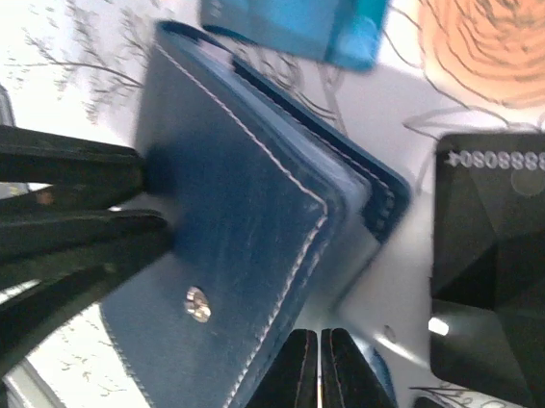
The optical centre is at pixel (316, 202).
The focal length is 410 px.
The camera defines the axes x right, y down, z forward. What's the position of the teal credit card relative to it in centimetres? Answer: [-0.2, -4.2, 9.1]
